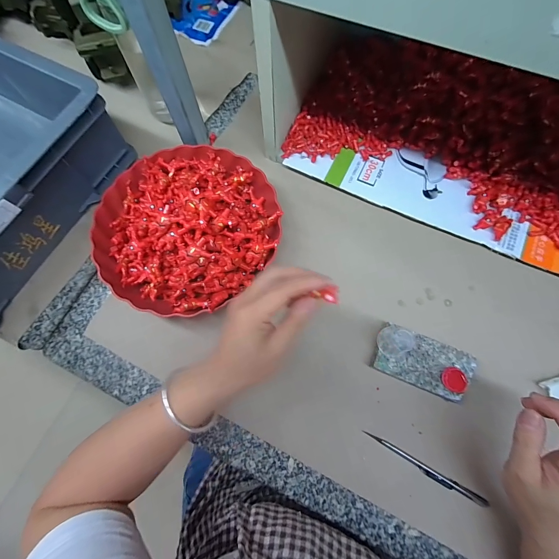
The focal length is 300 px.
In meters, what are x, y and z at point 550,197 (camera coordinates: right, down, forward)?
(0.378, -0.114, 0.414)

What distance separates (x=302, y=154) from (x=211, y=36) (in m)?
0.328

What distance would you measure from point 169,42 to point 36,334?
399 millimetres

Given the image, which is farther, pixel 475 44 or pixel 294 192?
pixel 294 192

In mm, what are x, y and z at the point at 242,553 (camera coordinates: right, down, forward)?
(-30, 219, 237)

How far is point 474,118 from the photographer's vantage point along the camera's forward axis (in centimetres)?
44.2

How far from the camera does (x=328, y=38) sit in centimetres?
48.9

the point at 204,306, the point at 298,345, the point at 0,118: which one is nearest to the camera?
the point at 204,306

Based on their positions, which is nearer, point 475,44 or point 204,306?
point 475,44

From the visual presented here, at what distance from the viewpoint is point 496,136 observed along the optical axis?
431 millimetres

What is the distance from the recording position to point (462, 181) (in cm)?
44.0

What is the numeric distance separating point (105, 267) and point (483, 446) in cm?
51.5

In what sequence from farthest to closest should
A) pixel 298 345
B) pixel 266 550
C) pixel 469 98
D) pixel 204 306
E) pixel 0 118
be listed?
pixel 0 118
pixel 469 98
pixel 298 345
pixel 204 306
pixel 266 550

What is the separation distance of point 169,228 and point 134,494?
11.17 inches

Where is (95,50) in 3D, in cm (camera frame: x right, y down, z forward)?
(-28.8, -35.9, 46.4)

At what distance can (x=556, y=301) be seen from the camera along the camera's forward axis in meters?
0.399

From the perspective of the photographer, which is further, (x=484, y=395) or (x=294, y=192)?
(x=294, y=192)

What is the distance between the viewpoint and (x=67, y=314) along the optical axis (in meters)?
0.410

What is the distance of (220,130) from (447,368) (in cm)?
49.1

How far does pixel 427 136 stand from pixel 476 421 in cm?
39.6

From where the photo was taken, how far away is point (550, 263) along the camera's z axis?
0.404 m

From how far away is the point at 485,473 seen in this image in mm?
339

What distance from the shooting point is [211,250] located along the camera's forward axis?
364 millimetres
